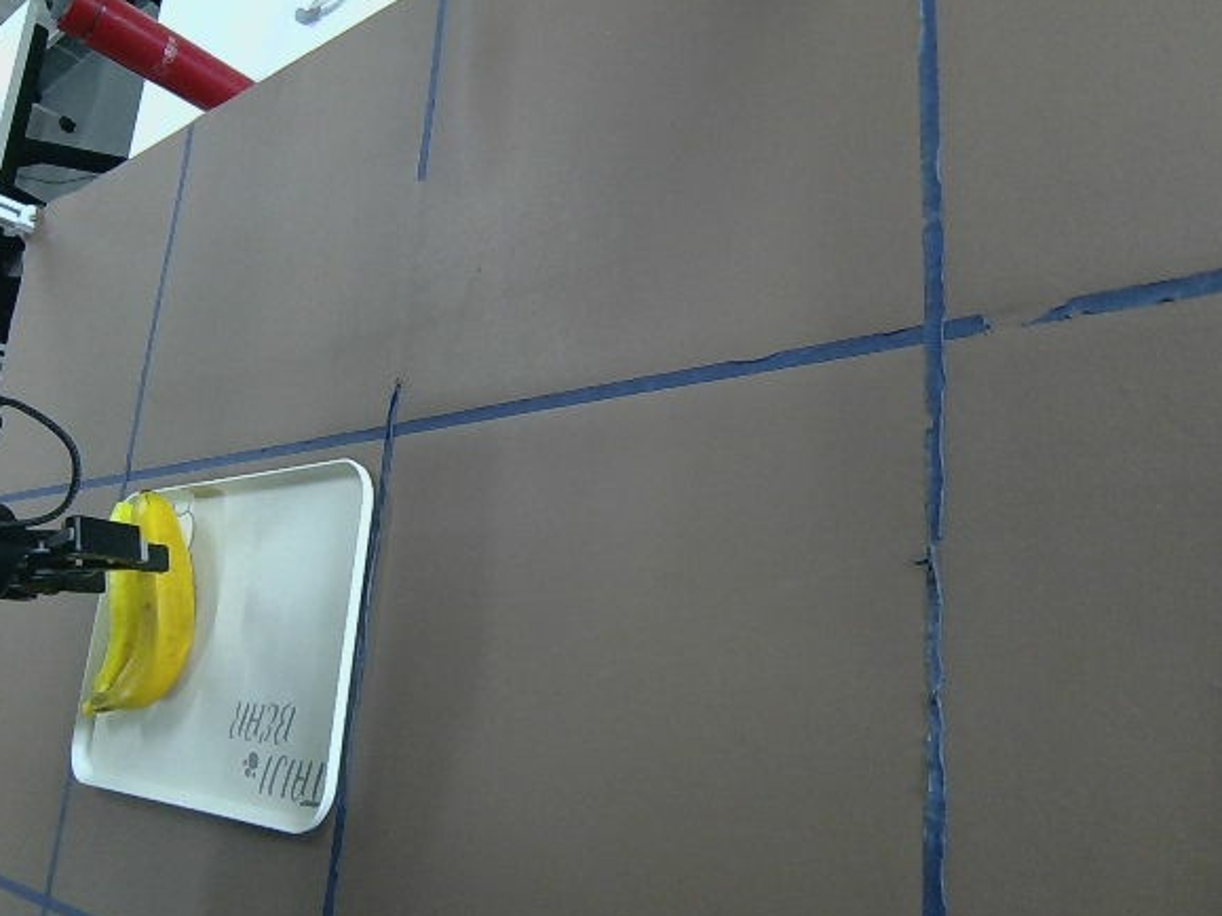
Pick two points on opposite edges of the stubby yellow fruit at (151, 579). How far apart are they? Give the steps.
Physical span ≈ 17.9 cm
Edges: (132, 708), (164, 499)
Span in the image = √((164 - 132)² + (708 - 499)²) = 211 px
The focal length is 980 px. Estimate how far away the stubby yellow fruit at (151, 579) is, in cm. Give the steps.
Distance from the camera = focal length × physical span / span in the image = 980 × 17.9 / 211 = 83.1 cm
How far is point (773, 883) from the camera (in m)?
0.460
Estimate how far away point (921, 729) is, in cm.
43.3
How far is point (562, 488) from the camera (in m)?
0.602
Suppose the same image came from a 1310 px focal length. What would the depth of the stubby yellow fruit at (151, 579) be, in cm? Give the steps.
Distance from the camera = focal length × physical span / span in the image = 1310 × 17.9 / 211 = 111.1 cm
